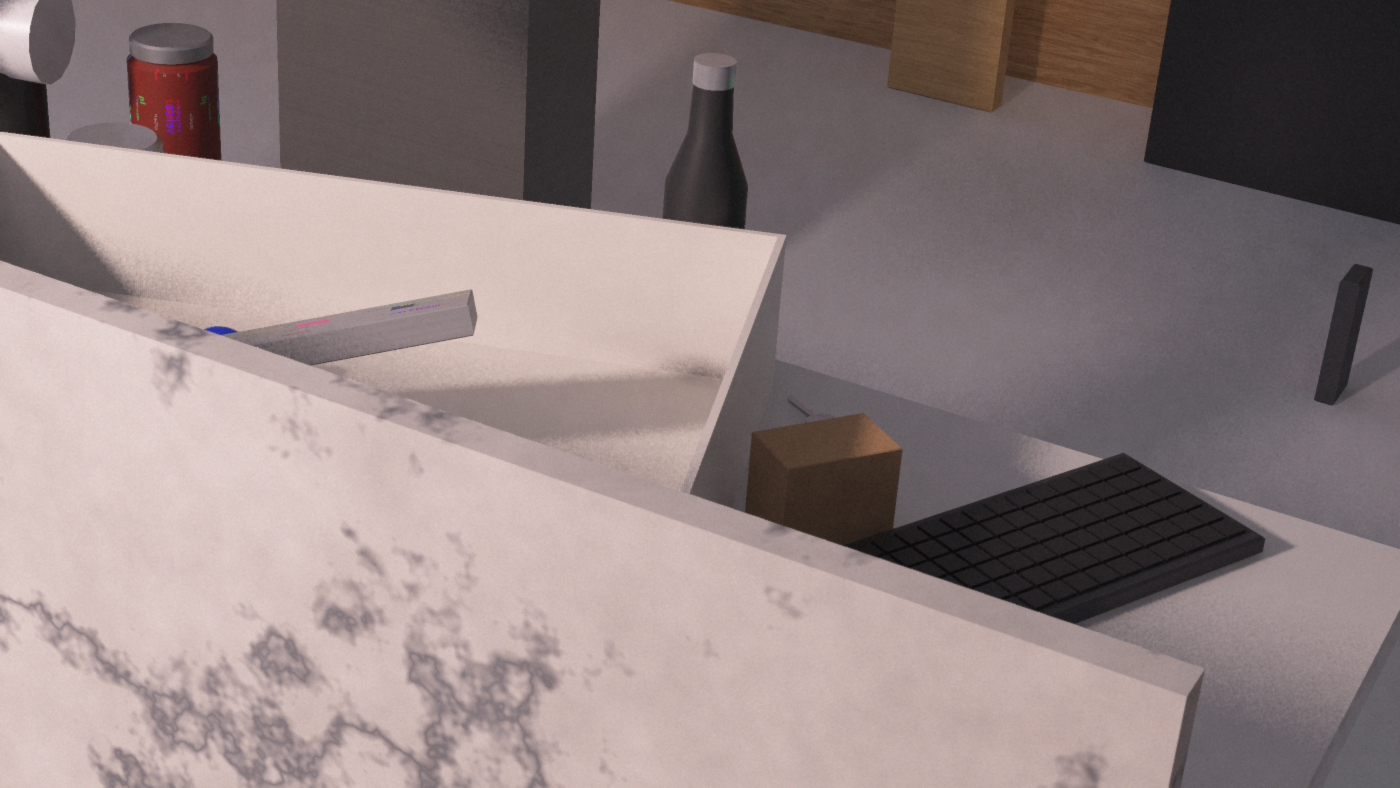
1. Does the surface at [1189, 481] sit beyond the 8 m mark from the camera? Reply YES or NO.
NO.
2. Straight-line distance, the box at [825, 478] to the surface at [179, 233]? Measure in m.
Somewhere around 0.56 m.
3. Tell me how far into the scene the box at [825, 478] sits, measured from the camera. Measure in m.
1.37 m.
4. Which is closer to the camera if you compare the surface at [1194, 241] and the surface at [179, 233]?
the surface at [179, 233]
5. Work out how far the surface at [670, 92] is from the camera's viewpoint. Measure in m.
Somewhere near 4.83 m.
